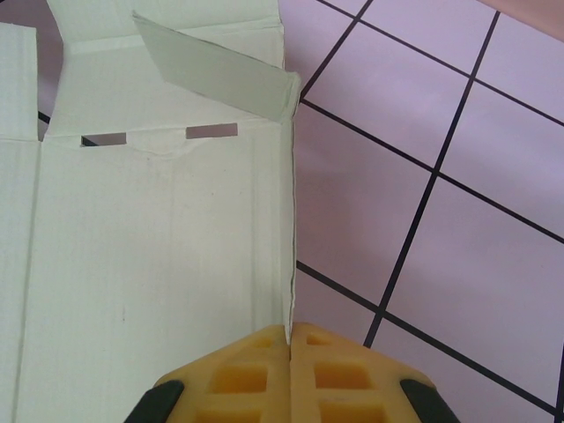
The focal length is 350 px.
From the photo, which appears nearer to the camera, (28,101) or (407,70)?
(28,101)

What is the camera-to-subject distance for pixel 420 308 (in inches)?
7.21

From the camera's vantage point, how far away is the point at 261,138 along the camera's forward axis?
0.130 meters

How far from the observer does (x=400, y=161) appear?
22.1cm

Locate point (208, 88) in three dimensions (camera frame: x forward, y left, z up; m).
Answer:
(0.131, 0.028, 0.048)

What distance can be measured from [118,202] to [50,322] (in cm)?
4.8

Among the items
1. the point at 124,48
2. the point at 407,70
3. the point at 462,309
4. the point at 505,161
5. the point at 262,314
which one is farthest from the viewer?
the point at 407,70

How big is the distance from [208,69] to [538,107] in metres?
0.262

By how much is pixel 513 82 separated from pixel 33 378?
0.345 meters

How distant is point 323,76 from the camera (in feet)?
0.790

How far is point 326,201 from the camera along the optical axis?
20.1 cm

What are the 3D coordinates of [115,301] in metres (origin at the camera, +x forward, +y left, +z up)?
(0.120, 0.058, -0.030)

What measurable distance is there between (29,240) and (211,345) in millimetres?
79

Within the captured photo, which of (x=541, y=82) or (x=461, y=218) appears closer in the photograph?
(x=461, y=218)

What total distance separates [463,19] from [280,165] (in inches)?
10.63

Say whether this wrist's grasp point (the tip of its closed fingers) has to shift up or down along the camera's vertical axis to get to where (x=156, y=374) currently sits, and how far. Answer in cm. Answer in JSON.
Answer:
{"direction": "down", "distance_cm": 1.9}

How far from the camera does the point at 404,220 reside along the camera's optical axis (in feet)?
0.668

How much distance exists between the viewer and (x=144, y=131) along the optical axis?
0.132 metres

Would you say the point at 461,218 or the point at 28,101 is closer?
the point at 28,101

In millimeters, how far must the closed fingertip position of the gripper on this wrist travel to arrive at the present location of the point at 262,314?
23

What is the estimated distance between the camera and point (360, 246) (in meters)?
0.193

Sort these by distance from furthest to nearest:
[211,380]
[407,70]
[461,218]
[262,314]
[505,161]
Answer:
[407,70] > [505,161] > [461,218] > [262,314] > [211,380]

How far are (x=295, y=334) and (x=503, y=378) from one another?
6.05 inches

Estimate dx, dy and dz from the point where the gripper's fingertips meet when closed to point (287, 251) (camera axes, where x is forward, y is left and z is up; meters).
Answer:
(0.022, 0.000, 0.022)

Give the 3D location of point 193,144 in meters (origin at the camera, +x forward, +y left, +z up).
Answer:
(0.130, 0.033, 0.026)

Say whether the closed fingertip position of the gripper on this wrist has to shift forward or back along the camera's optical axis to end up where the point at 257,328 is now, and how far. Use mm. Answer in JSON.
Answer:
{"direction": "forward", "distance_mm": 21}

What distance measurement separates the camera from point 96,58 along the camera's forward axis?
0.142 m
